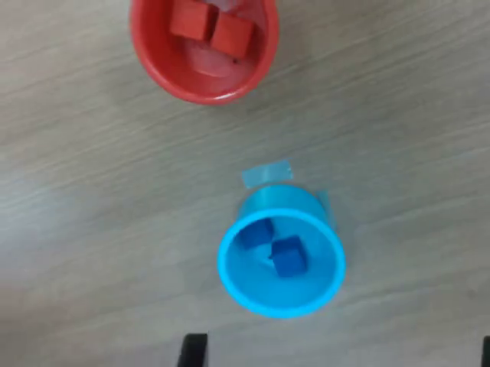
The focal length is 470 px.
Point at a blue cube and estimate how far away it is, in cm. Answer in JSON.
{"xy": [288, 256], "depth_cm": 40.5}
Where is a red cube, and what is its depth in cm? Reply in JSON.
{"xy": [232, 36], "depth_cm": 33.9}
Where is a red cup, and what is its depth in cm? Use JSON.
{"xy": [200, 74], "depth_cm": 37.5}
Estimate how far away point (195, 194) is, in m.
0.429
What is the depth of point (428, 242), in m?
0.429
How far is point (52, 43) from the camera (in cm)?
38.5
